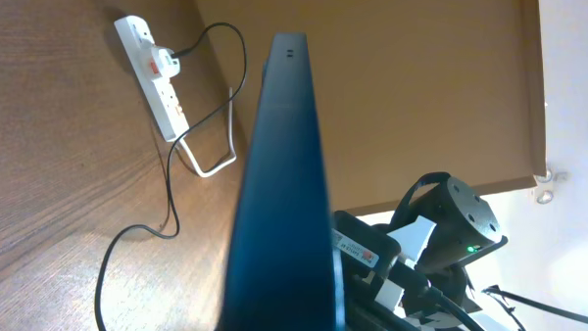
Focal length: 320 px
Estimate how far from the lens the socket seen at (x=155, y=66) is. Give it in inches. 19.5
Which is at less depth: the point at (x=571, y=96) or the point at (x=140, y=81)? point at (x=140, y=81)
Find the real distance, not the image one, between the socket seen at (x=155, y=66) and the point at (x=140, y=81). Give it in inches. 1.9
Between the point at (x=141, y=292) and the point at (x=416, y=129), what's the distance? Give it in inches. 29.3
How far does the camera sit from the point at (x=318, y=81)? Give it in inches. 33.8
